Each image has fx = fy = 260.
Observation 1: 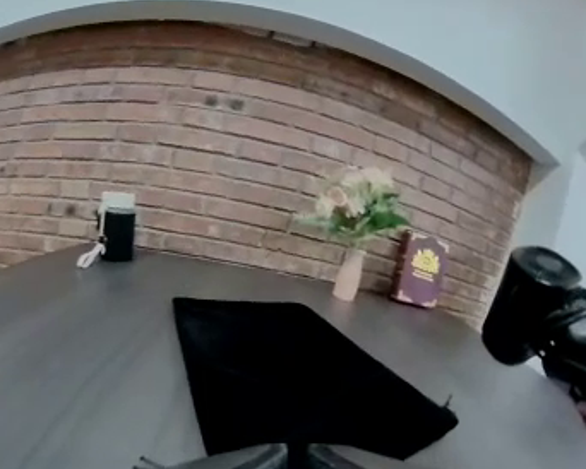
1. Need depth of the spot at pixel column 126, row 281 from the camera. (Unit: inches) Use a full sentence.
Seen from the camera, the spot at pixel column 126, row 281 lies at a depth of 17.5 inches.
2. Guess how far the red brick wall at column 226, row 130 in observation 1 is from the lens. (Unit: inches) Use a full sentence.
The camera is separated from the red brick wall at column 226, row 130 in observation 1 by 29.1 inches.
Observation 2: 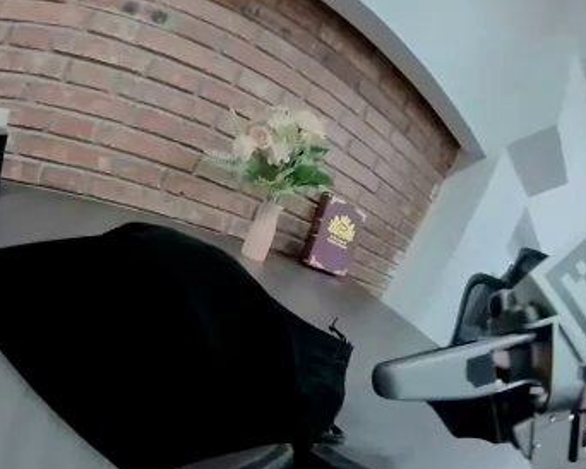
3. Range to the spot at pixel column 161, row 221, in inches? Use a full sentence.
From the viewpoint of this photo, the spot at pixel column 161, row 221 is 23.2 inches away.
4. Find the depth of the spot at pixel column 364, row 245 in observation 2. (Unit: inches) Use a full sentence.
Looking through the camera, the spot at pixel column 364, row 245 in observation 2 is about 37.1 inches away.
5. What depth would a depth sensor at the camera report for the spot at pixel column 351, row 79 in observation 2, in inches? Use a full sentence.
The z-distance from the camera to the spot at pixel column 351, row 79 in observation 2 is 29.5 inches.
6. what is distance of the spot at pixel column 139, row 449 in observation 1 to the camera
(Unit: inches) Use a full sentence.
The distance between the camera and the spot at pixel column 139, row 449 in observation 1 comes out to 4.9 inches.
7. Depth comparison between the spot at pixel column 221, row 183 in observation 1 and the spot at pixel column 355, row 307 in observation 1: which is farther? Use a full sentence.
Between the spot at pixel column 221, row 183 in observation 1 and the spot at pixel column 355, row 307 in observation 1, the greater distance from the camera belongs to the spot at pixel column 221, row 183 in observation 1.
